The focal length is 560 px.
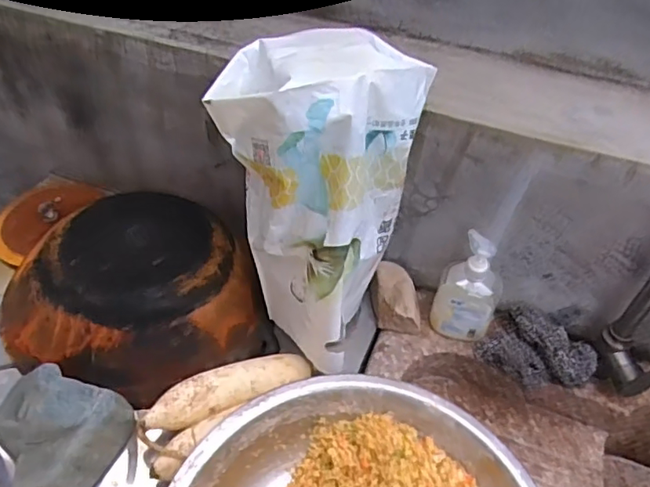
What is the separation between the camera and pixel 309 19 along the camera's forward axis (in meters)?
0.751

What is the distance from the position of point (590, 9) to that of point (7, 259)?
87.0 centimetres

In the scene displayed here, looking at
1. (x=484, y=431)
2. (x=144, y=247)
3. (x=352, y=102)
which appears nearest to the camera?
(x=352, y=102)

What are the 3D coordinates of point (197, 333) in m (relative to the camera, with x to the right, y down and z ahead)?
(-0.157, 0.112, 0.695)

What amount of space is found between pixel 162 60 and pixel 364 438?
54.1 cm

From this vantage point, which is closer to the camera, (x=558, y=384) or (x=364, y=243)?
(x=364, y=243)

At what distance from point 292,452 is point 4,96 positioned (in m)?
0.723

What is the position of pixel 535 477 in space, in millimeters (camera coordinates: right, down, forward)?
(274, 304, 731)

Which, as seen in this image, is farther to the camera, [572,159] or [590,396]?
[590,396]

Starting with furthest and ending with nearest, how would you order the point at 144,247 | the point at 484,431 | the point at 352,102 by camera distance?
the point at 144,247 > the point at 484,431 > the point at 352,102

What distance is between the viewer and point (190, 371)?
2.262 feet

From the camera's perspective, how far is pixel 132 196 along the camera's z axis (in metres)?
0.790

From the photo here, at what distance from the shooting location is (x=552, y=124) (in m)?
0.634

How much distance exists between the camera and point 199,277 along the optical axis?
70.9 centimetres

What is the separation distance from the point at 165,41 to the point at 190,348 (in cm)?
39.3

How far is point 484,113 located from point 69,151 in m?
0.683

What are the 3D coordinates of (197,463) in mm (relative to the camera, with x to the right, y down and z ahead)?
(-130, 224, 573)

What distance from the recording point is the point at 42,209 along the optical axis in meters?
0.896

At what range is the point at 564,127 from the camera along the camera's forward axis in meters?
0.631

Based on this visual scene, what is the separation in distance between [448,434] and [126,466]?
1.192ft

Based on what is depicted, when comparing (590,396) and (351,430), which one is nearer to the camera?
(351,430)

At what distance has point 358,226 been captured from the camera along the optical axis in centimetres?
59.1

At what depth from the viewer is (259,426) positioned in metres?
0.621
